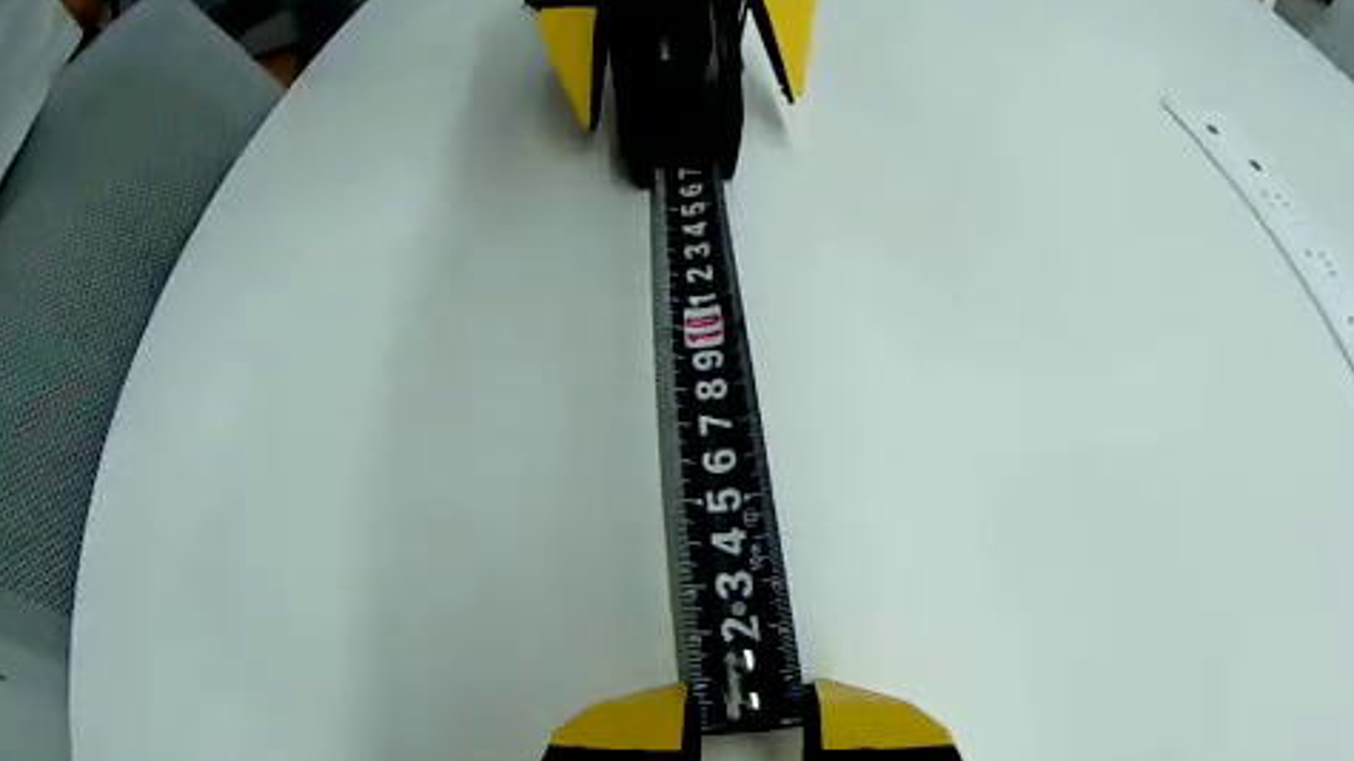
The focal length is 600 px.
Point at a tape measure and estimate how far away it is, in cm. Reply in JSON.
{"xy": [736, 634], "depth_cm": 12.0}
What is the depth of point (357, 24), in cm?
35.9
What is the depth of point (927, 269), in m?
0.189
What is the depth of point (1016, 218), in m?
0.203
